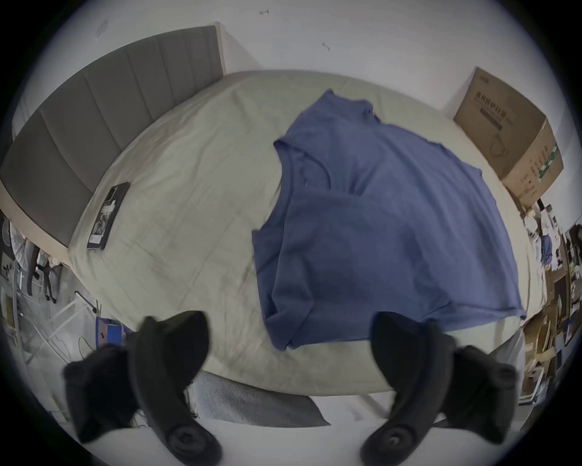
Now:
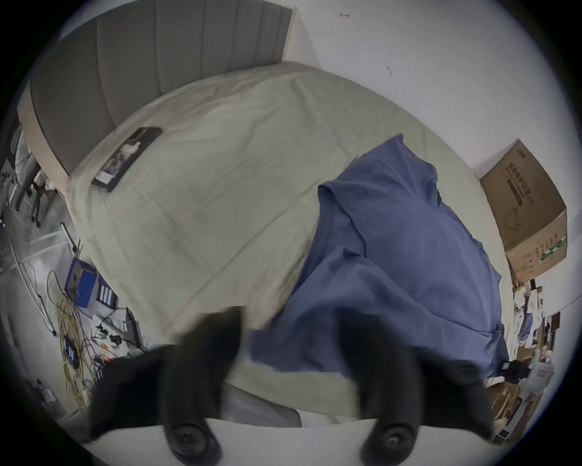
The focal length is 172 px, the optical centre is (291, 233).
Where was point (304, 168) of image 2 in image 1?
[248, 173]
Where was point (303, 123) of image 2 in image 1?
[245, 131]
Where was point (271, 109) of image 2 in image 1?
[214, 129]
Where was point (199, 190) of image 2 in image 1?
[166, 224]
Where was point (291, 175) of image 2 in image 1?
[237, 184]
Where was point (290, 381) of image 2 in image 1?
[272, 368]
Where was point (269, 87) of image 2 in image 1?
[211, 108]
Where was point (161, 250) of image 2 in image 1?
[149, 281]
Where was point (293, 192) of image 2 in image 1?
[240, 198]
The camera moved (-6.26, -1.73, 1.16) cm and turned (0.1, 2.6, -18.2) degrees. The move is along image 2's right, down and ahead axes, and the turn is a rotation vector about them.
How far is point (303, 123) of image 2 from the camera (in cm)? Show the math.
In image 1: (245, 131)
Lens distortion: too large to triangulate
Estimated depth ~ 29.3 cm
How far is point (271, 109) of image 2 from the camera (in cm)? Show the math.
In image 1: (214, 129)
Lens distortion: too large to triangulate
Estimated depth ~ 30.0 cm
